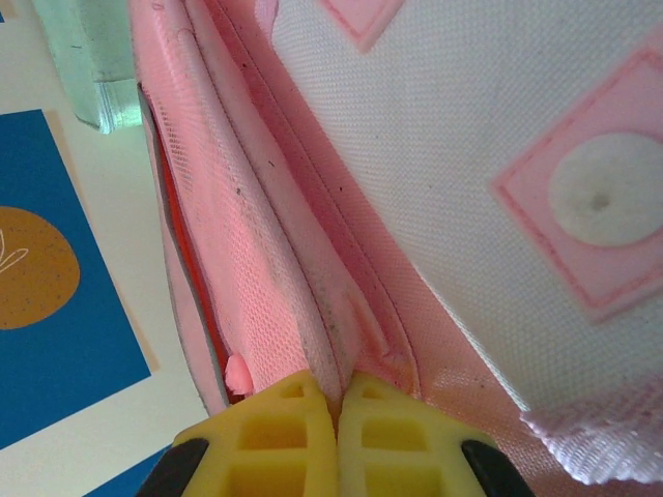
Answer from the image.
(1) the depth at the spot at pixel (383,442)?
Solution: Roughly 72 mm from the viewpoint.
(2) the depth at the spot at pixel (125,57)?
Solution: Roughly 399 mm from the viewpoint.
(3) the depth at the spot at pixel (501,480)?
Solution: Roughly 54 mm from the viewpoint.
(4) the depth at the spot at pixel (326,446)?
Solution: Roughly 62 mm from the viewpoint.
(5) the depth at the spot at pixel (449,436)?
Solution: Roughly 64 mm from the viewpoint.
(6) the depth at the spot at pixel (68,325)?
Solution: Roughly 574 mm from the viewpoint.
